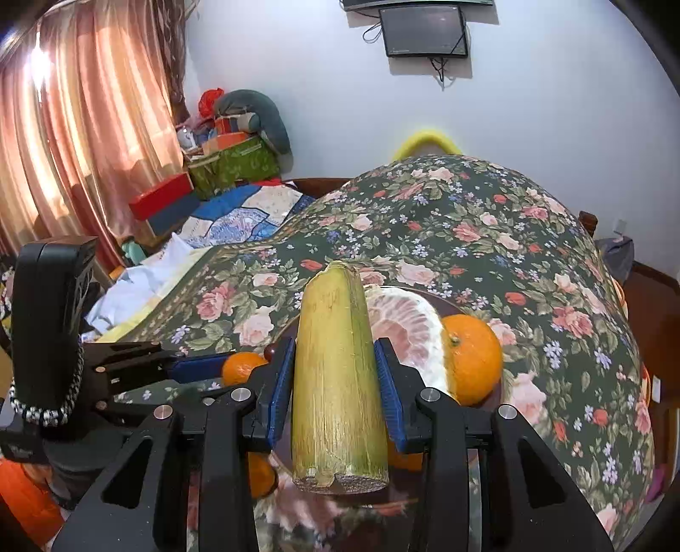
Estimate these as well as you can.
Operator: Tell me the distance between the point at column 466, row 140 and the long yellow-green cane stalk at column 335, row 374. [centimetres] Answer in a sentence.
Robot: The distance separating the point at column 466, row 140 and the long yellow-green cane stalk at column 335, row 374 is roughly 138.7 centimeters.
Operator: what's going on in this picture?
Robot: a black gripper with blue pads is holding a piece of yellow-green stalk above a plate of fruit on a flowery cloth, in a room with pinkish curtains and a screen on the wall.
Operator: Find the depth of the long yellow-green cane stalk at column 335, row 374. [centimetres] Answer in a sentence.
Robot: The distance from the camera to the long yellow-green cane stalk at column 335, row 374 is 9.7 centimeters.
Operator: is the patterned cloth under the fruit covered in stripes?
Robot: no, it has flowers on it
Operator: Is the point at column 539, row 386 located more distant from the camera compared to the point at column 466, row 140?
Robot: no
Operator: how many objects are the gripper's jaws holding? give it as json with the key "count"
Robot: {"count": 1}
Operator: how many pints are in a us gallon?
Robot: 8 pints
